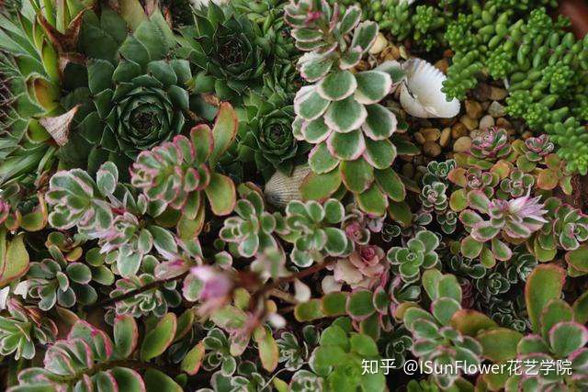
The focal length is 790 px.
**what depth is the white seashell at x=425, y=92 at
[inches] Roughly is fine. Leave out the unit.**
16

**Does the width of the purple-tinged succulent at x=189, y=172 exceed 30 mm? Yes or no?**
Yes

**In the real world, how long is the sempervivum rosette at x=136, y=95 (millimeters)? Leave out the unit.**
71

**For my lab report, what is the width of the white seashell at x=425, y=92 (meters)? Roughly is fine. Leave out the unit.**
0.03

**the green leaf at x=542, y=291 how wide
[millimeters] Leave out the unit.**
14

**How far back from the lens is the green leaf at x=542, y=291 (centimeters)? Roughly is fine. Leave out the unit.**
32

